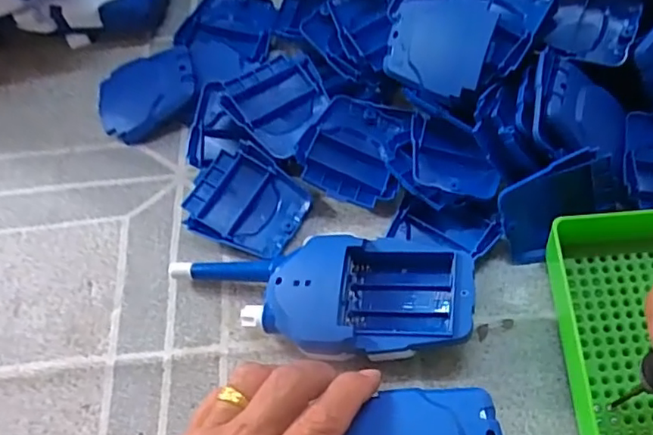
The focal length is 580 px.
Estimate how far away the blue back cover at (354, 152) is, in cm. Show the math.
Edges: (297, 159), (398, 183)
True size ≈ 6.0 cm
Size in pixels = sqrt((398 - 297)^2 + (183 - 159)^2) = 104 px
Distance from the camera = focal length * true size / size in pixels = 580 * 6.0 / 104 = 33.5 cm
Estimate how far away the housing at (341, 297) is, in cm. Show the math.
Edges: (172, 276), (475, 287)
True size ≈ 16.0 cm
Size in pixels = sqrt((475 - 172)^2 + (287 - 276)^2) = 303 px
Distance from the camera = focal length * true size / size in pixels = 580 * 16.0 / 303 = 30.6 cm
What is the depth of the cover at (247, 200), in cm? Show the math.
Edges: (198, 174), (296, 233)
True size ≈ 6.7 cm
Size in pixels = sqrt((296 - 198)^2 + (233 - 174)^2) = 114 px
Distance from the camera = focal length * true size / size in pixels = 580 * 6.7 / 114 = 34.1 cm
